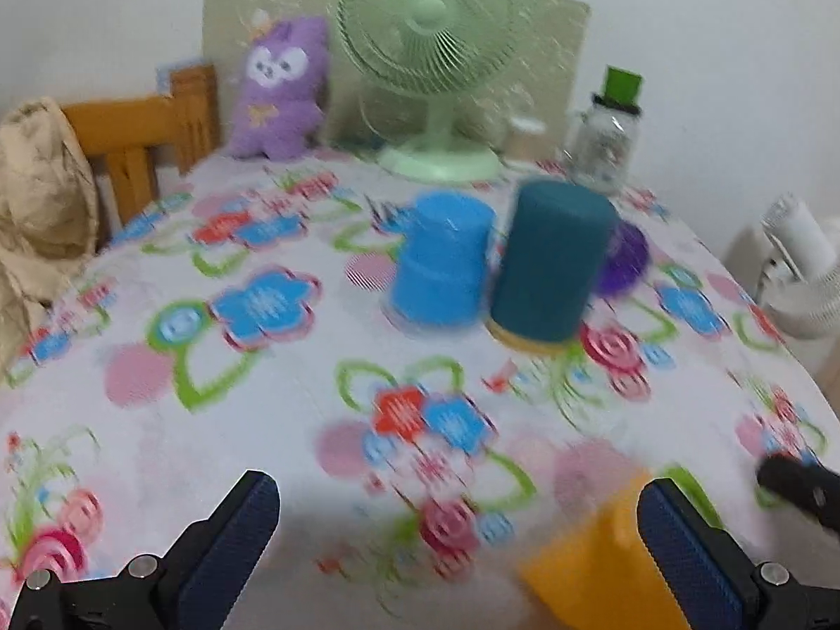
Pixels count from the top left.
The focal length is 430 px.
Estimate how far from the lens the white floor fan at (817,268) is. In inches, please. 23.2 in
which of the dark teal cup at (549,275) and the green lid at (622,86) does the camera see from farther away the green lid
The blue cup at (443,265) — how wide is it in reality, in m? 0.058 m
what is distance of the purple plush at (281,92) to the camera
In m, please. 0.481 m
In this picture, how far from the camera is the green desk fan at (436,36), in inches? 14.3 in
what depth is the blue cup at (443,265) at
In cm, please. 26.6 cm
